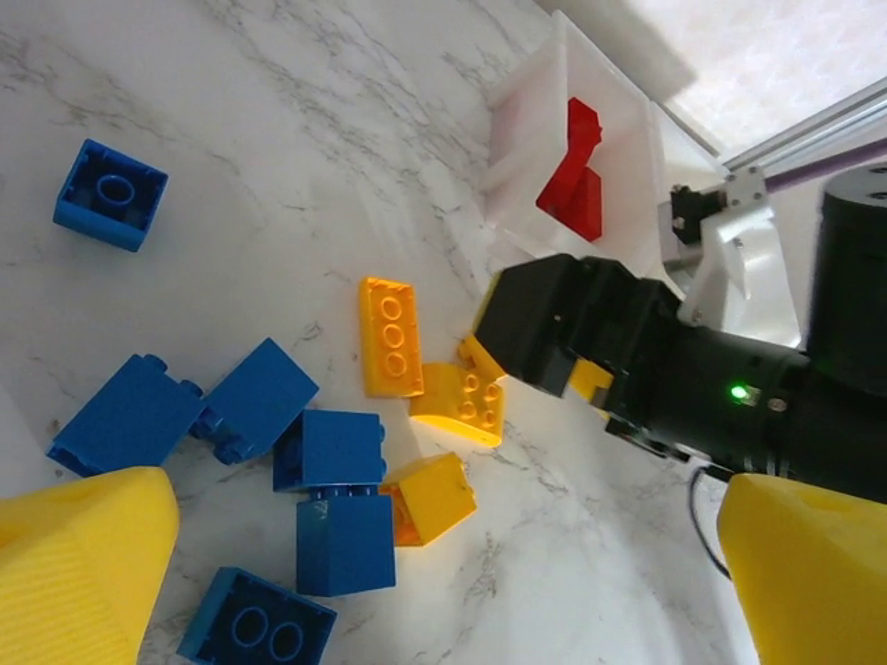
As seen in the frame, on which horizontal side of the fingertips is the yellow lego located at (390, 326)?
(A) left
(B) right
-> A
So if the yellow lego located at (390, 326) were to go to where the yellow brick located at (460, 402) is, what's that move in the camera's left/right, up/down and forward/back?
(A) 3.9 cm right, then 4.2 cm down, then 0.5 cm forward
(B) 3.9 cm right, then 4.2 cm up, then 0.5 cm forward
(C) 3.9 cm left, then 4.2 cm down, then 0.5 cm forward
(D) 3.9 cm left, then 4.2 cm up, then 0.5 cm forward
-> A
